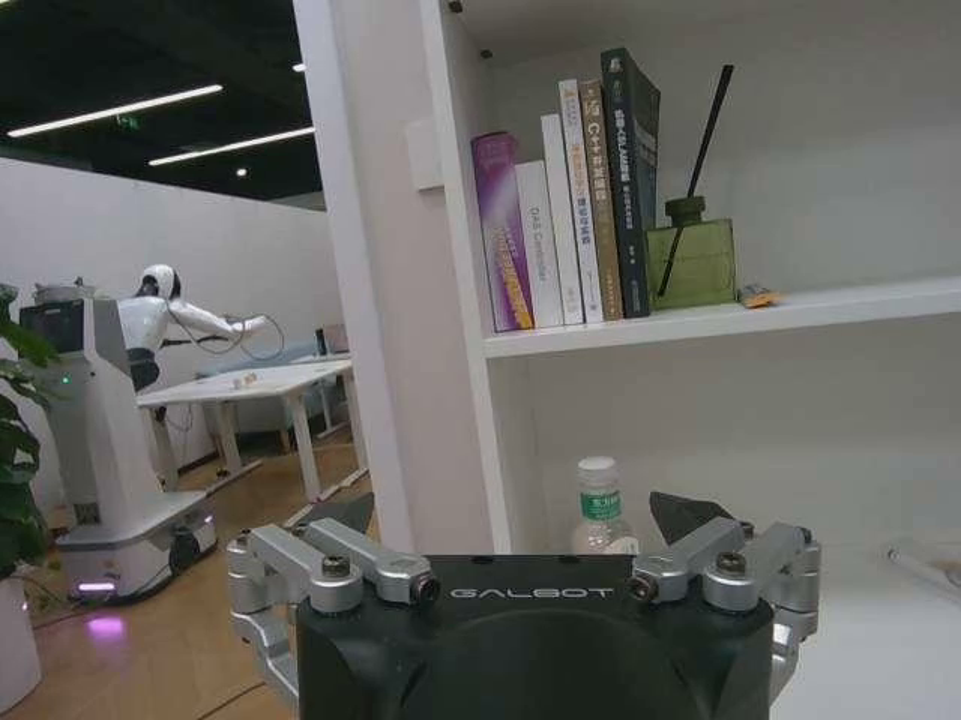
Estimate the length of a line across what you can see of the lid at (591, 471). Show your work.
True size: about 3.8 cm
Edges: (578, 471), (616, 471)
Size in pixels = 616 - 578 = 38 px
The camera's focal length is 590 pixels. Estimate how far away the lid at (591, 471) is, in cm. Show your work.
Distance from the camera = focal length * true size / size in pixels = 590 * 3.8 / 38 = 59.0 cm
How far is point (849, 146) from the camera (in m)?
0.691
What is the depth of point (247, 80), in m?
5.798
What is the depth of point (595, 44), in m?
0.717
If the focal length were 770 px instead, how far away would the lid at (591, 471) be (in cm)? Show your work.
Distance from the camera = focal length * true size / size in pixels = 770 * 3.8 / 38 = 77.0 cm
